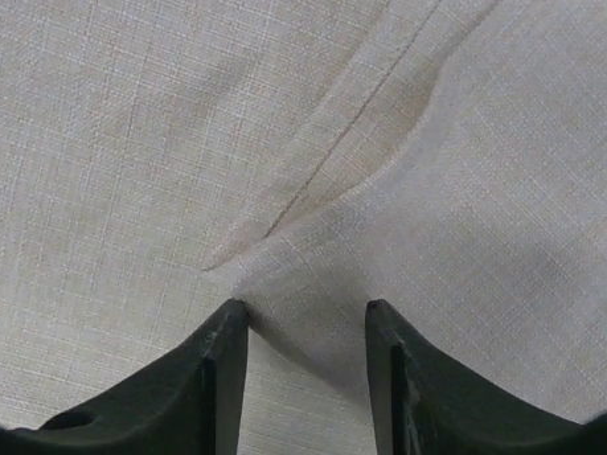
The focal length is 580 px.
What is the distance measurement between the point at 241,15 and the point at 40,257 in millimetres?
86

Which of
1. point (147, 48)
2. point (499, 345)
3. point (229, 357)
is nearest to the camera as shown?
point (229, 357)

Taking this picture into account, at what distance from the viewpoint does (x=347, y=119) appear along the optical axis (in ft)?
0.51

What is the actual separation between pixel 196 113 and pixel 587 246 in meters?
0.12

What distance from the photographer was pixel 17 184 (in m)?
0.16

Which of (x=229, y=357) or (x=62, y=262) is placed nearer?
(x=229, y=357)

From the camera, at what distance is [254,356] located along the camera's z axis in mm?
170

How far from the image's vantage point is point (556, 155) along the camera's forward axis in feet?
0.52

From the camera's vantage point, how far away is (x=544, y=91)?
156 millimetres

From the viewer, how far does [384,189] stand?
0.16 meters

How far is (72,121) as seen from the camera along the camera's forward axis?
153mm

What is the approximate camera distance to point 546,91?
15.6cm

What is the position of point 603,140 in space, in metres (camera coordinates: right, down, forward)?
(0.084, -0.024, 0.159)

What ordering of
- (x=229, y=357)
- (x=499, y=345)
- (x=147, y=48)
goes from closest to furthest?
(x=229, y=357), (x=147, y=48), (x=499, y=345)

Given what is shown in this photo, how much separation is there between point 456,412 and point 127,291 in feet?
0.37

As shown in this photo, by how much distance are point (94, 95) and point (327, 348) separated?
95 mm

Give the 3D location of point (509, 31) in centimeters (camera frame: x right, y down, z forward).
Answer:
(5.4, -5.1, 15.2)

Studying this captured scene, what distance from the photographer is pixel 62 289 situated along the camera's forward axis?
163 millimetres

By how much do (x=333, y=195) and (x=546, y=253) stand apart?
6.5 centimetres

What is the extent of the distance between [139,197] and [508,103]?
10.4cm

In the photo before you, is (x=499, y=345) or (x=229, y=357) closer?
(x=229, y=357)

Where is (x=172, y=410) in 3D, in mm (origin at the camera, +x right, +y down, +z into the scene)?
(-18, 25, 78)
